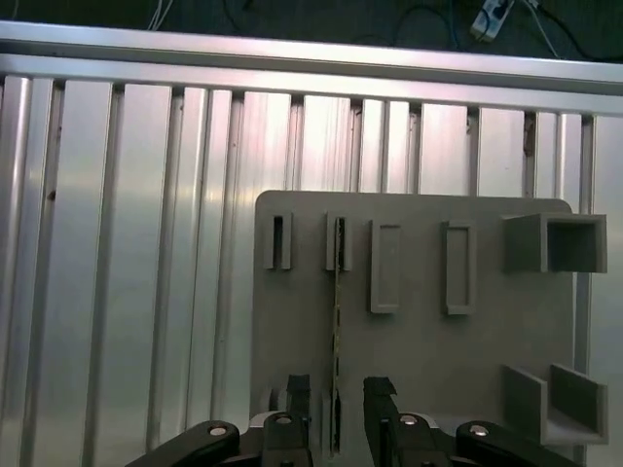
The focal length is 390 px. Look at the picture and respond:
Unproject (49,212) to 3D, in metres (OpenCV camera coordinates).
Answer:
(-0.174, -0.018, 0.255)

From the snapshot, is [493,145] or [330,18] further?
[330,18]

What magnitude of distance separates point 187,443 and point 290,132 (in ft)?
0.672

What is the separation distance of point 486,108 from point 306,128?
123 mm

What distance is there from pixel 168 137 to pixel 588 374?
1.050ft

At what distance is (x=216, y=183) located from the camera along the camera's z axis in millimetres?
255

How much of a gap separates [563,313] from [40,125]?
0.365 metres

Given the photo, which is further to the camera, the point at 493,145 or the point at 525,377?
the point at 493,145

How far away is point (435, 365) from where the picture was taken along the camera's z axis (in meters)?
0.243

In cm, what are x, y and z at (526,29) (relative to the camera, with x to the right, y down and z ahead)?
(63.3, -61.4, 111.6)

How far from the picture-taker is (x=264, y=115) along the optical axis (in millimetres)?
257

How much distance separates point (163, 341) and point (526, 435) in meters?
0.227

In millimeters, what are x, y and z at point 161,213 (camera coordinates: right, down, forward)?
(-98, -17, 253)

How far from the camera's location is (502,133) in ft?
0.850

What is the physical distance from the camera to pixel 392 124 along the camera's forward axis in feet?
0.849

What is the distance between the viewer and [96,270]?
0.822 ft

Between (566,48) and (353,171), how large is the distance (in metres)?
1.237

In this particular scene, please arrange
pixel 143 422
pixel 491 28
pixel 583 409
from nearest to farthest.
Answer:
pixel 583 409 < pixel 143 422 < pixel 491 28

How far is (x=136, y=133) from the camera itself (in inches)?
10.05

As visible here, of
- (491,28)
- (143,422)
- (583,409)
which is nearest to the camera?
(583,409)

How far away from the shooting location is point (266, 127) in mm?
257

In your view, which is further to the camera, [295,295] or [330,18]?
[330,18]

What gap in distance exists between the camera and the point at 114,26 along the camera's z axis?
109.9cm
